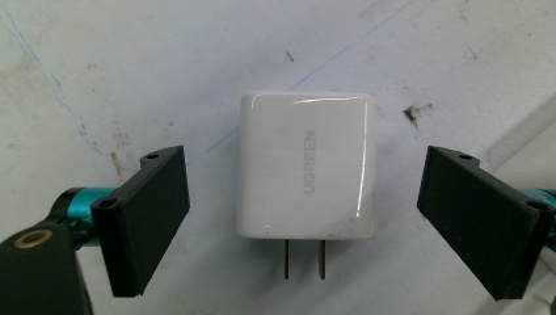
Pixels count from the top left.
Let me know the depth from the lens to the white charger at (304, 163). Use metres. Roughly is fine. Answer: approx. 0.09 m
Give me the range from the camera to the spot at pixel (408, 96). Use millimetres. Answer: approx. 125 mm
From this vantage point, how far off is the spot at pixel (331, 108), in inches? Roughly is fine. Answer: approx. 4 in
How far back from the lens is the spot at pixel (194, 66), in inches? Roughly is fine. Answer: approx. 5 in
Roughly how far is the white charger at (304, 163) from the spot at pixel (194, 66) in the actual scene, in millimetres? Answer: approx. 70 mm
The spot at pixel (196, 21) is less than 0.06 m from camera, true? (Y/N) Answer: N
